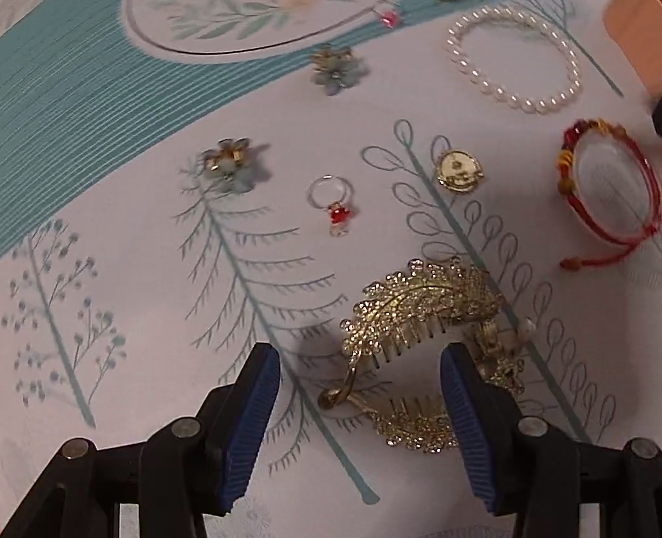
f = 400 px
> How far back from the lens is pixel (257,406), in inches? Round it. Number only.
4
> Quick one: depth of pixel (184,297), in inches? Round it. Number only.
6
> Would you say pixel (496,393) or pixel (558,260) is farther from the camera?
pixel (558,260)
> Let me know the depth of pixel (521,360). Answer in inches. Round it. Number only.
5
